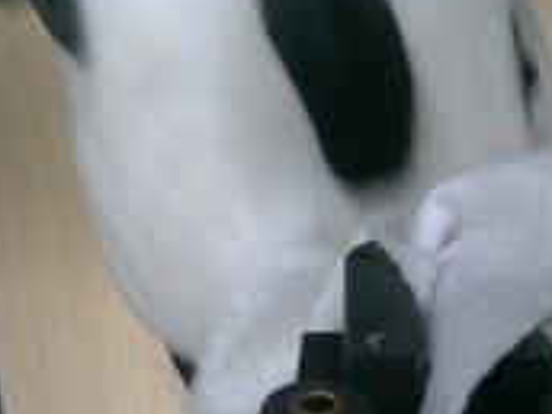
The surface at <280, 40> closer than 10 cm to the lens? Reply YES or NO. NO
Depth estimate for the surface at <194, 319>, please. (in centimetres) I'd say 12.2 cm.
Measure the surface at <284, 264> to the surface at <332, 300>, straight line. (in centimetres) approx 0.9 cm
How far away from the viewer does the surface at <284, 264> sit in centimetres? Depth: 10.8 cm.
